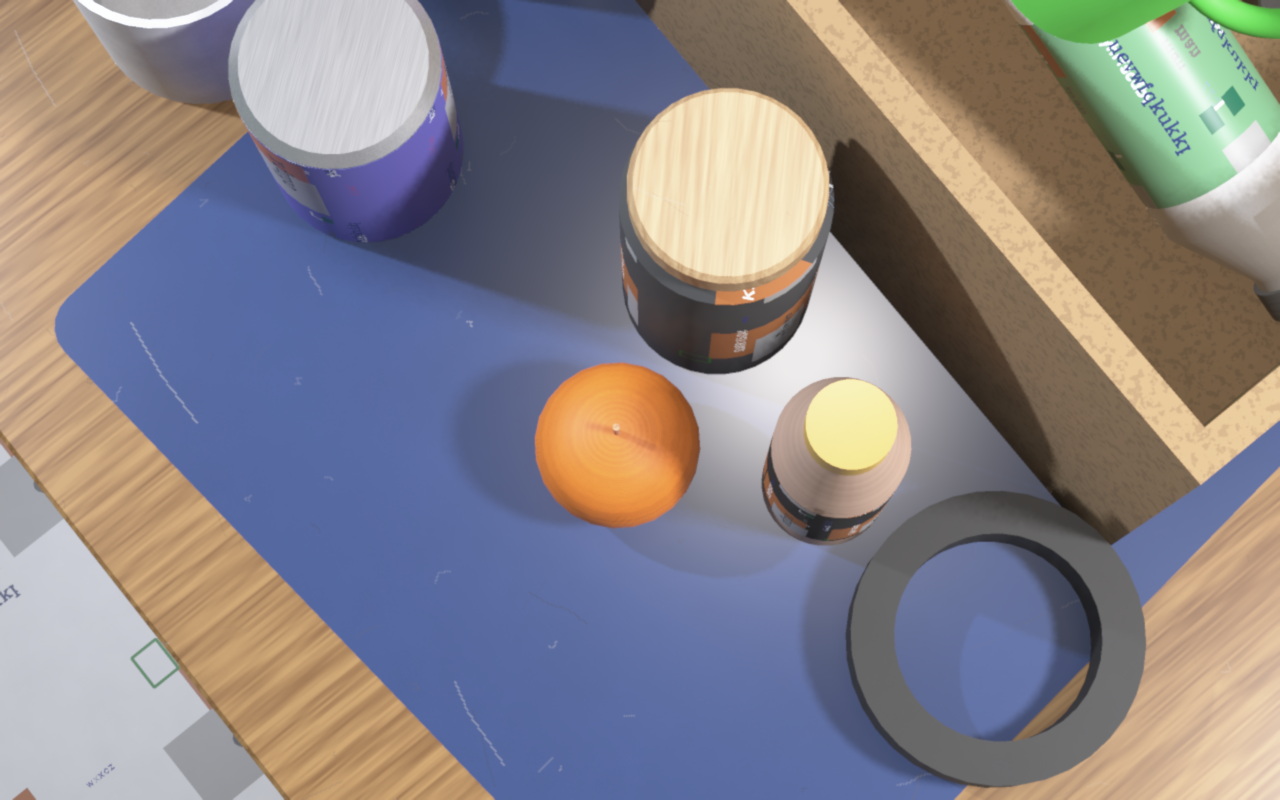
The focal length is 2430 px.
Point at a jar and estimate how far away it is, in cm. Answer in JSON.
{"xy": [722, 229], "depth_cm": 79.1}
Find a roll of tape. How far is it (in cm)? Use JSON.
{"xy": [1097, 598], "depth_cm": 88.8}
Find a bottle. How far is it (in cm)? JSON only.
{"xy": [834, 460], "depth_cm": 79.3}
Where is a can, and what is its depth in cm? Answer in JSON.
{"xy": [349, 111], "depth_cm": 83.4}
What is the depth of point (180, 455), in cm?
92.4
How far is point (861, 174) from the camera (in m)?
0.843
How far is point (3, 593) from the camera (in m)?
1.763
